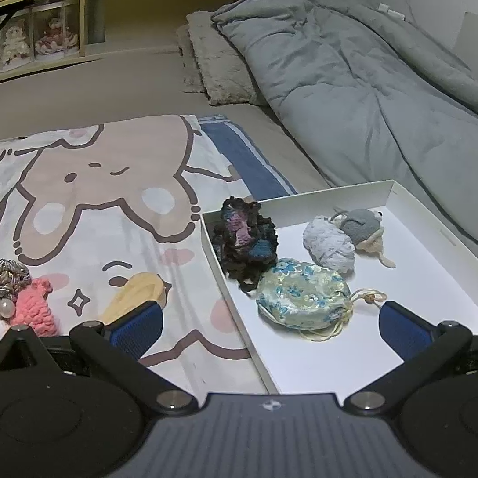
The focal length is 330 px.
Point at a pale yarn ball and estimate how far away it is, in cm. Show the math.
Pixel: (331, 248)
Edges: (306, 227), (353, 267)
Size in the image = √((353 − 306)² + (267 − 227)²) = 62 px
Actual size ≈ 7.7 cm
Distance = focal length × actual size ÷ size in the image = 330 × 7.7 ÷ 62 = 41.0 cm
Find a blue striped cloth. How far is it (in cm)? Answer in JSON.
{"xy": [265, 183], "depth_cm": 52.3}
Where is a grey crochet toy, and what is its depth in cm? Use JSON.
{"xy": [360, 225], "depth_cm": 40.6}
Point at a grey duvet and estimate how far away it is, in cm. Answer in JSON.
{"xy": [375, 102], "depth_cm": 60.0}
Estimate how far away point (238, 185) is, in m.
0.491
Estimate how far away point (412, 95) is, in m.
0.591
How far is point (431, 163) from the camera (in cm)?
46.7
